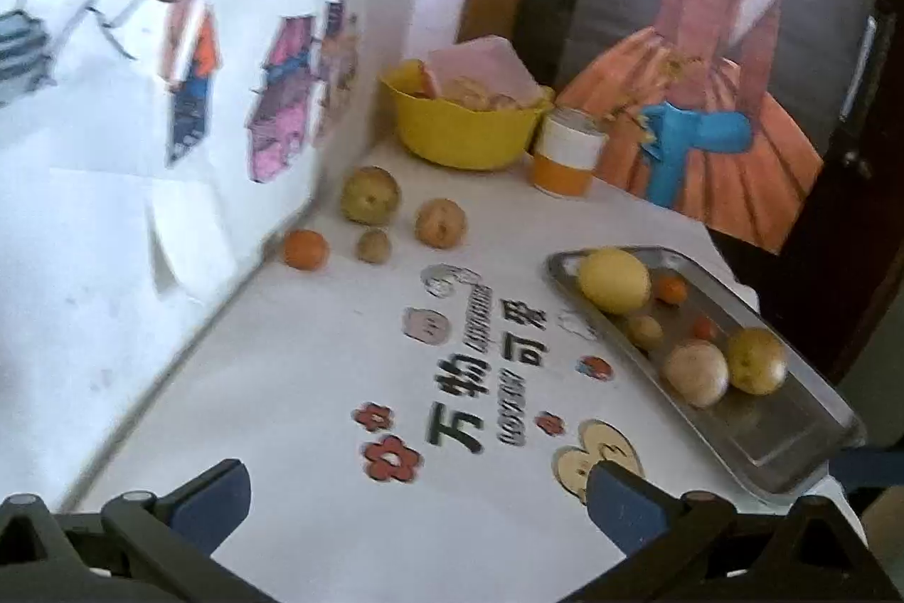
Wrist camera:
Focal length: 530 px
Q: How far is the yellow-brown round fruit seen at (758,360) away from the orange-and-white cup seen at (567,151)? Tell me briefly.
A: Somewhere around 352 mm.
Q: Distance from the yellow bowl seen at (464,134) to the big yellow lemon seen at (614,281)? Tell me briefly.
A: About 267 mm apart.
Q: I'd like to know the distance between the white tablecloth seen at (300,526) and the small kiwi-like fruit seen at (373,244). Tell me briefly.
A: About 244 mm, straight-line.
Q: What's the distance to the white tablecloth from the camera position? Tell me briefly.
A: It's roughly 227 mm from the lens.
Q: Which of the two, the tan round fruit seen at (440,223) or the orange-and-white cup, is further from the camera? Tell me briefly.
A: The orange-and-white cup is farther.
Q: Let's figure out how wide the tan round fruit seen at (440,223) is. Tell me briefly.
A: About 46 mm across.
